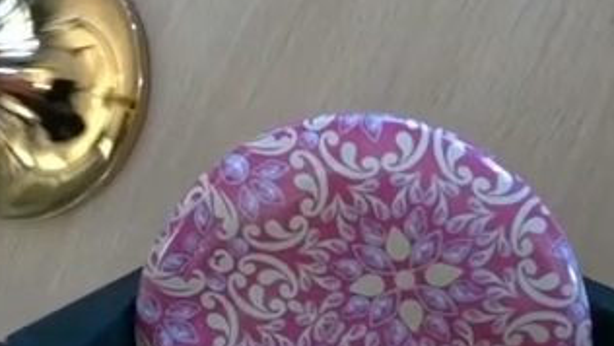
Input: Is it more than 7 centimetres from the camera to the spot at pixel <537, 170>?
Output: yes
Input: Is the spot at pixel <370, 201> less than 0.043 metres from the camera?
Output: no
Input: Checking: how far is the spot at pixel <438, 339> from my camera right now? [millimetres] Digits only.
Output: 80
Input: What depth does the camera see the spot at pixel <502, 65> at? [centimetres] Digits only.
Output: 13
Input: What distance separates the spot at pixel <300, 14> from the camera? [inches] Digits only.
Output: 5
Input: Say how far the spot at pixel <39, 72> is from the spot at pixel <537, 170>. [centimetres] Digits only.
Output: 10
